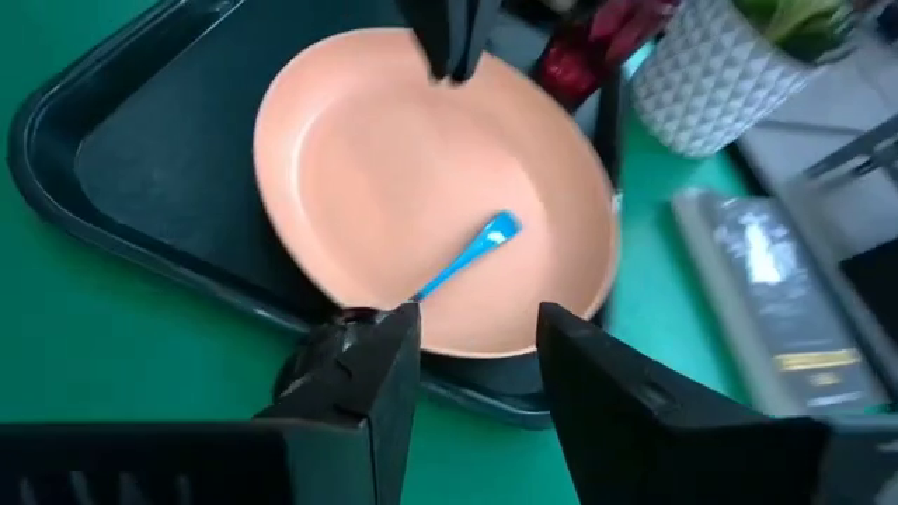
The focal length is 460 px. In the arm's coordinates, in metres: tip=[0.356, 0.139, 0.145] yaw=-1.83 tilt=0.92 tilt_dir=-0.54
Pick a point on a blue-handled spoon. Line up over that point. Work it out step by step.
Blue-handled spoon: at (500, 230)
Where the gripper would land: (366, 420)
Gap right in the picture ≈ 0.081 m
Gap up in the picture ≈ 0.128 m
Picture right, in the arm's axes = (cos(yaw), sin(yaw)) = (cos(-1.83), sin(-1.83)) = (-0.256, -0.967)
Picture up, in the arm's axes = (-sin(yaw), cos(yaw)) = (0.967, -0.256)
Move = gap right * picture right + gap up * picture up = 0.081 * (-0.256, -0.967) + 0.128 * (0.967, -0.256) = (0.103, -0.111) m
Goal = tip + move = (0.356, 0.139) + (0.103, -0.111) = (0.459, 0.028) m
Length of the move = sqrt(0.103^2 + (-0.111)^2) = 0.151 m
Already lined up (within 0.02 m)? 0.151 >= 0.02, so no
